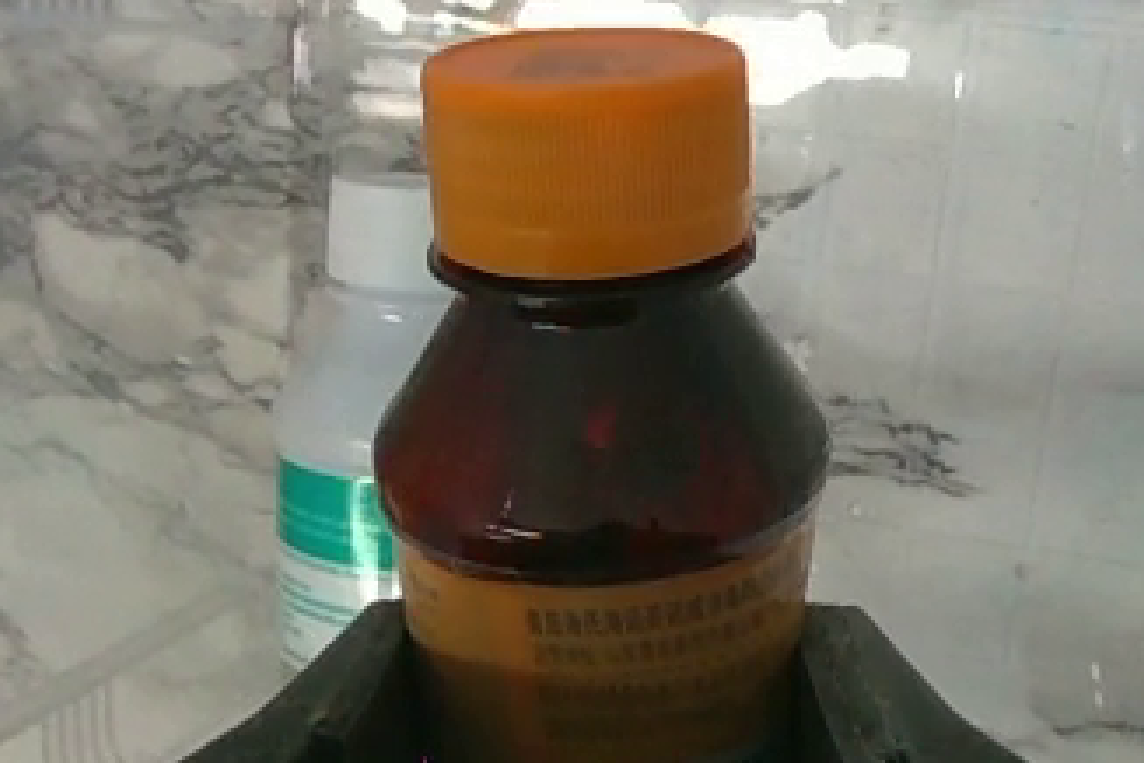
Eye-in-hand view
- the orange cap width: 3 cm
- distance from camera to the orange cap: 11 cm
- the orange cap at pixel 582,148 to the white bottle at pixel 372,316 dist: 11 cm
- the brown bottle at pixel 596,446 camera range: 12 cm
